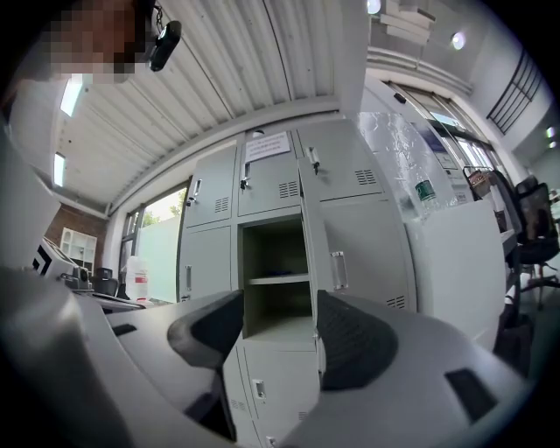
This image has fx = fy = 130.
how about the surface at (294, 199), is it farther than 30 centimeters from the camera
yes
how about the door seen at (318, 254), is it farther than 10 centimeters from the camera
yes
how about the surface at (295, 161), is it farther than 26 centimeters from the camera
yes
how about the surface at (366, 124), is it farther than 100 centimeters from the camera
no
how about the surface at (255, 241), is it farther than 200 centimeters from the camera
no
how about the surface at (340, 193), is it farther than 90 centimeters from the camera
no
